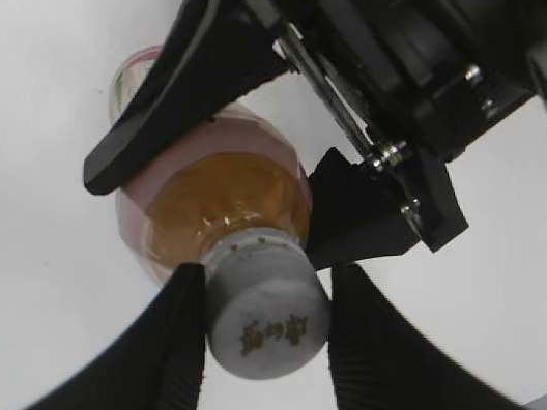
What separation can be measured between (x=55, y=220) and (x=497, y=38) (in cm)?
27.0

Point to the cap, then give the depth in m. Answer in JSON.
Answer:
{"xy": [267, 321], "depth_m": 0.111}

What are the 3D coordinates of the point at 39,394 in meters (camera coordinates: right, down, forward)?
(-0.162, 0.132, 0.357)

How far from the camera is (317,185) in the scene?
202 millimetres

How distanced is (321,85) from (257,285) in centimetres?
7.9

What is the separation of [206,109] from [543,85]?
0.263 ft

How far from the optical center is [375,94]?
0.142m

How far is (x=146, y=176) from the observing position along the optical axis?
0.146 m

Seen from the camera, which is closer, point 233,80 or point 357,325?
point 357,325

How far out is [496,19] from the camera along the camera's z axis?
12.9cm

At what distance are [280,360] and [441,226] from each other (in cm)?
11.2

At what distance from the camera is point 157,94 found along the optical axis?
149 millimetres

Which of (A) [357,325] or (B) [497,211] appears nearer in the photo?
(A) [357,325]

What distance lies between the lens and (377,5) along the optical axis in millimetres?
132

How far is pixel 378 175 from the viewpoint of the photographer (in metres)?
0.184

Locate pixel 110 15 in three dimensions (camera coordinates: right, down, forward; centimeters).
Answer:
(-9.0, -10.5, 28.1)

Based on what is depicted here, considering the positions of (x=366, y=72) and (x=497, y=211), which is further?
(x=497, y=211)

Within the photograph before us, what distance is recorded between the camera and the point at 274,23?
0.458 ft
